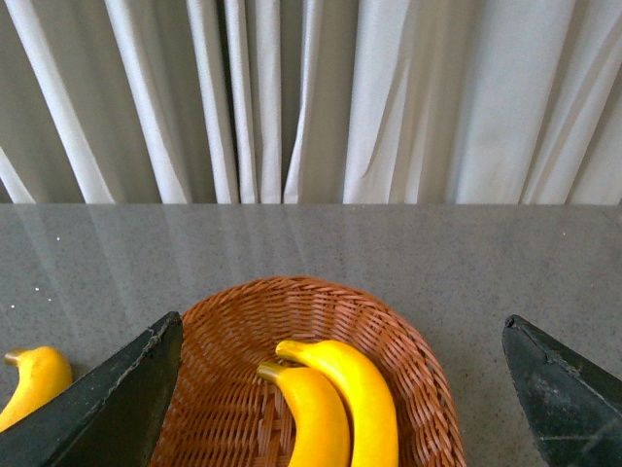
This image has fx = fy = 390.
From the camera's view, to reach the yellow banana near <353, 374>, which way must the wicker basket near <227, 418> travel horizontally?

right

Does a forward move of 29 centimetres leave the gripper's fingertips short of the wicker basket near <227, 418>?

no

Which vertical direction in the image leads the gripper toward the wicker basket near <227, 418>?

down

